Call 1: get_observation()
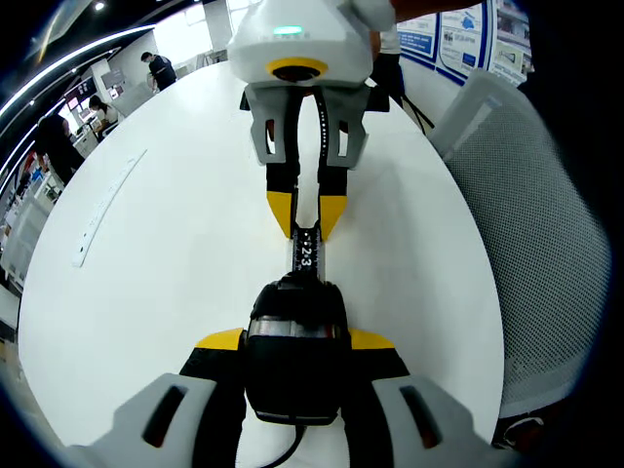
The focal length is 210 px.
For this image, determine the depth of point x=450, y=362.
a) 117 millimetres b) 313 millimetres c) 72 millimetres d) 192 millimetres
a
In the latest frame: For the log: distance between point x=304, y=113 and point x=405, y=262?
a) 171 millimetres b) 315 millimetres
b
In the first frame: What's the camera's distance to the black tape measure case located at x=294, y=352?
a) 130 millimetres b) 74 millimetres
b
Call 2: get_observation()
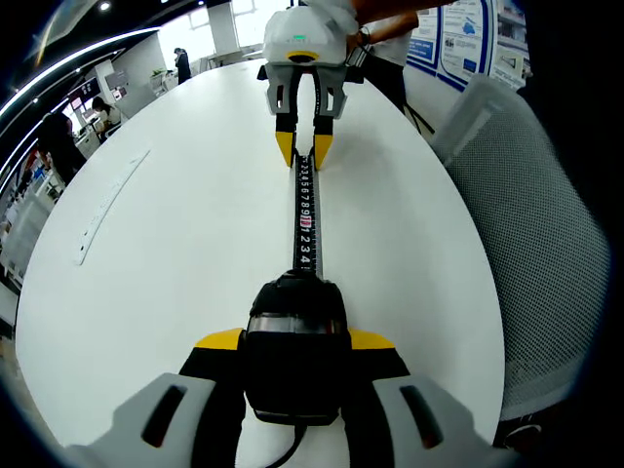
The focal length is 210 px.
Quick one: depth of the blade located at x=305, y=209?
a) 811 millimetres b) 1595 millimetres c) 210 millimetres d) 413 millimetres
c
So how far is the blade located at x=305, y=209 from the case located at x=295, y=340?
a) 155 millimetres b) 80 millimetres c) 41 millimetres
a
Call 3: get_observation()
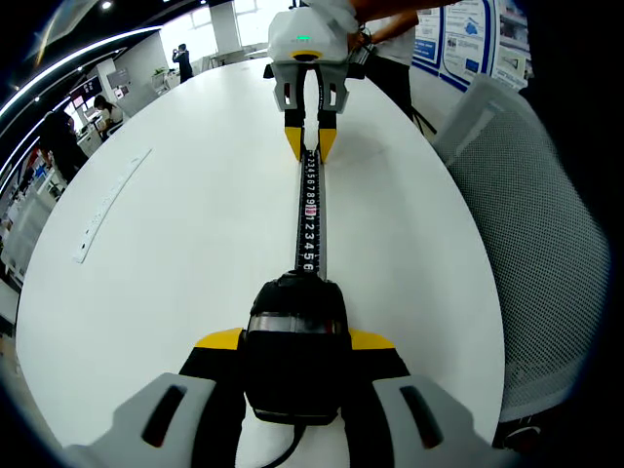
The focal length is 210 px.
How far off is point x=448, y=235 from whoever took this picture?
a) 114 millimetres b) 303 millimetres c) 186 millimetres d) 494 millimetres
c
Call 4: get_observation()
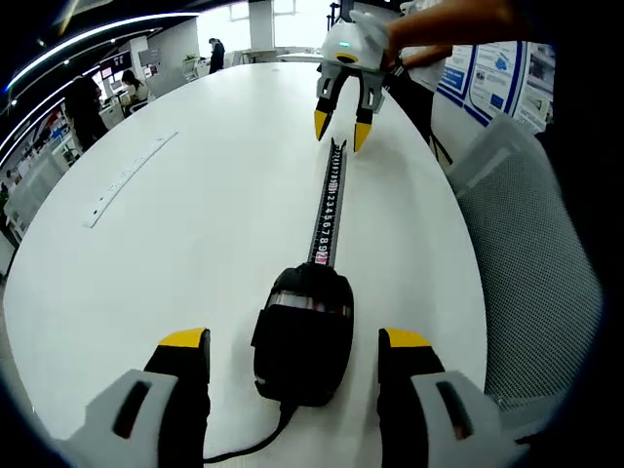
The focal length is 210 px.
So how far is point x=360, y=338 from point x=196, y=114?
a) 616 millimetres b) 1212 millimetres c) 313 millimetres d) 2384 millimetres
a
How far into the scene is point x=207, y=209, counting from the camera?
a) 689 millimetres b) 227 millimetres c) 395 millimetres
b
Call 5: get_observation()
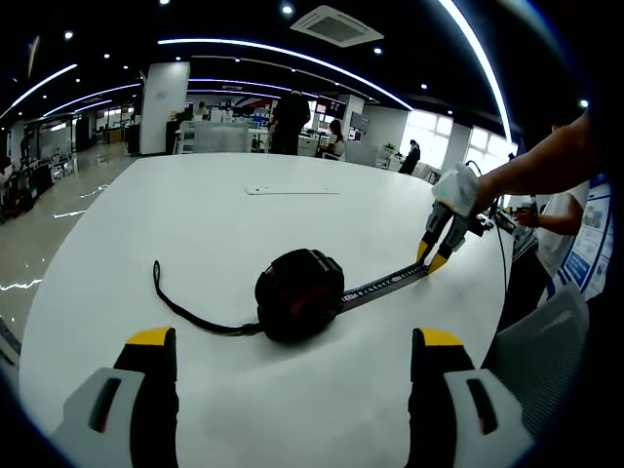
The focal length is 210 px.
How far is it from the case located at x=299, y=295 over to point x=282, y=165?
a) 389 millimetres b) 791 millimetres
b
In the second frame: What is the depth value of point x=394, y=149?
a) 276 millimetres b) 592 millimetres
a
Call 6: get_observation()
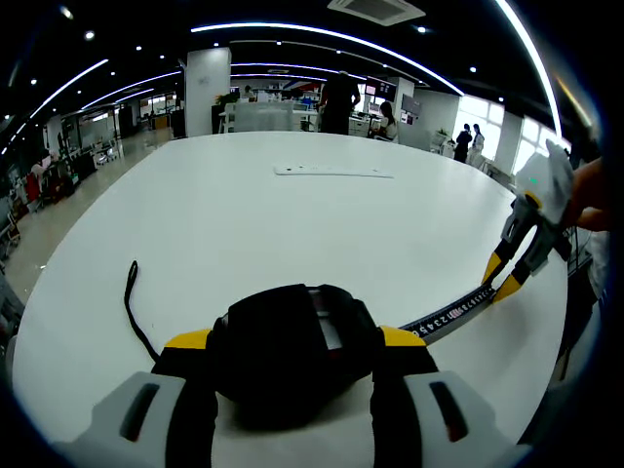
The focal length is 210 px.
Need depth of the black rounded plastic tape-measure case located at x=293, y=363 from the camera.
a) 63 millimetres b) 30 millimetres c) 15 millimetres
a
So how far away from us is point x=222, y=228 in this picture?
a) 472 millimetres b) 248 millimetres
b
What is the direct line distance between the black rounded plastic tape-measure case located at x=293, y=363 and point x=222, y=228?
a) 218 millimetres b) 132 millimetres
a
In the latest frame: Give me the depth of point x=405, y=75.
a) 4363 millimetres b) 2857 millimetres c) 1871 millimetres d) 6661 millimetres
a
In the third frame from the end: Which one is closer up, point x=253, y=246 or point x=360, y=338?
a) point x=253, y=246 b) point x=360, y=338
b
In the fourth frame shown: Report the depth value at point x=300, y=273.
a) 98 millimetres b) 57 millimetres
a
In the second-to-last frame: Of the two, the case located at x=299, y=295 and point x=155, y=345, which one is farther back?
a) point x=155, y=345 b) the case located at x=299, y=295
b
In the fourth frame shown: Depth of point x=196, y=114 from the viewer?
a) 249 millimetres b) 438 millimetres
b
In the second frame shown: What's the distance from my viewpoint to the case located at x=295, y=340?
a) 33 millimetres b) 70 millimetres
b
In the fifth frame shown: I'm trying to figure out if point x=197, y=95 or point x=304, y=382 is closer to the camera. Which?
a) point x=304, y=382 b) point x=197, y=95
a
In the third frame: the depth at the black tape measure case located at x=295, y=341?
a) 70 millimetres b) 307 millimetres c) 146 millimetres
a
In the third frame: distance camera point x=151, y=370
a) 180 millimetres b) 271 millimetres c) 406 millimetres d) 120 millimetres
d
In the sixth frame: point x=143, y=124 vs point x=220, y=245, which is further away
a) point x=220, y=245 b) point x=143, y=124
b
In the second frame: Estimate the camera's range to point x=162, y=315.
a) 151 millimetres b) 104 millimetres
a
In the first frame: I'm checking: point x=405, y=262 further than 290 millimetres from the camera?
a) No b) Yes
a
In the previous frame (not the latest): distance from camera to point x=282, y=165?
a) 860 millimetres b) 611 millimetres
a
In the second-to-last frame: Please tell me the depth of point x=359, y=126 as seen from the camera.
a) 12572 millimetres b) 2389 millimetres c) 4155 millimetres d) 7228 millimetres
c
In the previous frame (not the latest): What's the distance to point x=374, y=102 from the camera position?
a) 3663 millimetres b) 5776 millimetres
b
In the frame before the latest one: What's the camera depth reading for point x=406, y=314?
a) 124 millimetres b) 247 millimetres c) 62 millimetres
b
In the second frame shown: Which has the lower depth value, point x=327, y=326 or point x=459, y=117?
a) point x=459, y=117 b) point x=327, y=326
b
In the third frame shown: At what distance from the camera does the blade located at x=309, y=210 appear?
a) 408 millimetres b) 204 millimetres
b
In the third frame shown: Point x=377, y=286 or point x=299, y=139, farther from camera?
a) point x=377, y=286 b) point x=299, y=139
b
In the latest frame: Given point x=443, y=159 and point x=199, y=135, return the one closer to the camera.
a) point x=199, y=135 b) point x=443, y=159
b
